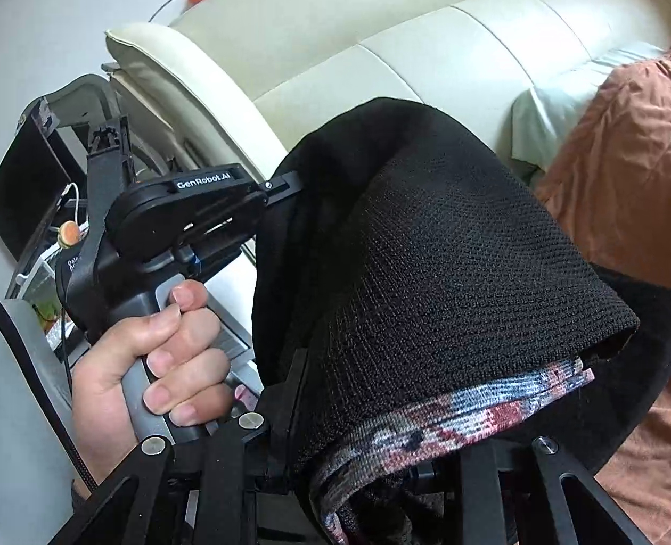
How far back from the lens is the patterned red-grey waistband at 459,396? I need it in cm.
7.5 cm.
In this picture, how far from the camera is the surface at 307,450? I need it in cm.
Roughly 7.8 cm.
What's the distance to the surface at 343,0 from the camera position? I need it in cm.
47.5 cm, roughly.
